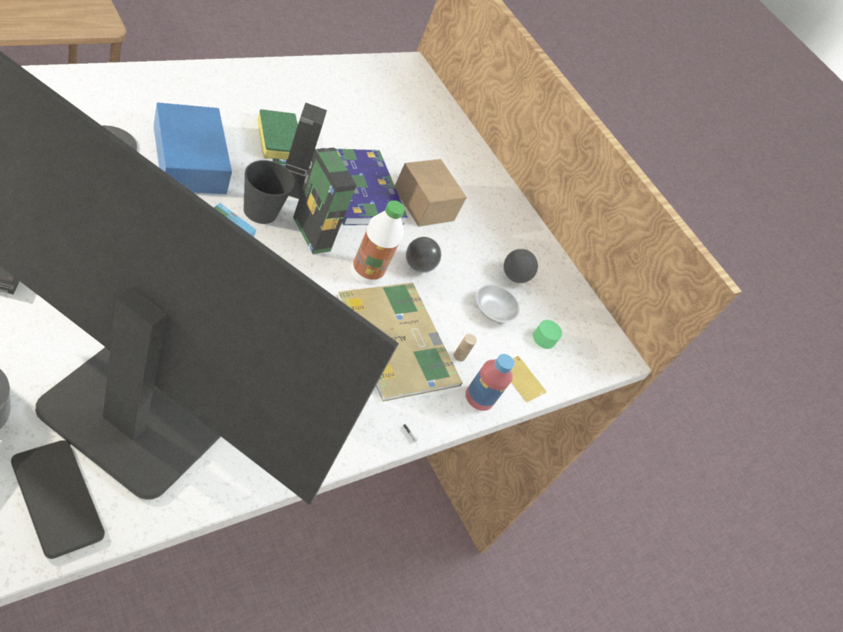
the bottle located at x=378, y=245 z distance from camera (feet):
4.7
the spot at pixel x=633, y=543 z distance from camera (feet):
8.0
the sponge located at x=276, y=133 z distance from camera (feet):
5.3
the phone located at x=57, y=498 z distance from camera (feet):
3.6
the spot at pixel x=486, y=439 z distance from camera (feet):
7.0
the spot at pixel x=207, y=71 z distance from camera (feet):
5.6
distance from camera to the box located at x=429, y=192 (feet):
5.3
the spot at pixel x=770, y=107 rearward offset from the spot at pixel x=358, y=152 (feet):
9.1
